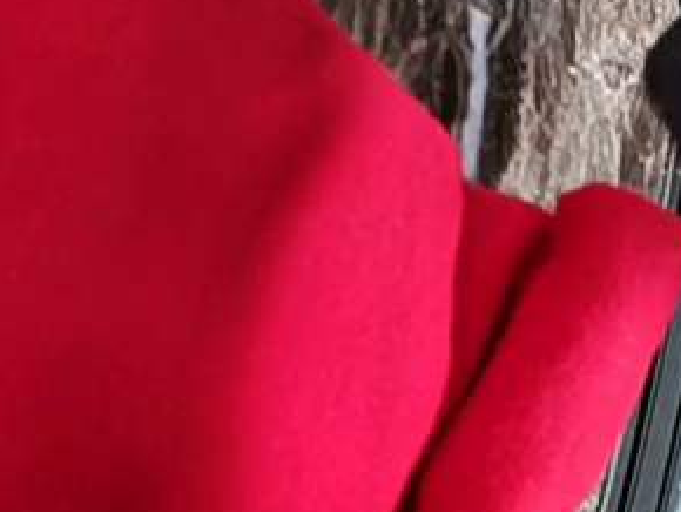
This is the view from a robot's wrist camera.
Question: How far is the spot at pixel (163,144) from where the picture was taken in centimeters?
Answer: 6.2cm

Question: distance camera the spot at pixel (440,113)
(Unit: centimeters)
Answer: 10.2cm

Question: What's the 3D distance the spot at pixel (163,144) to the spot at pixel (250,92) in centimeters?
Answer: 1.0cm

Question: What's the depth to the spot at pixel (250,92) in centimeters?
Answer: 6.8cm

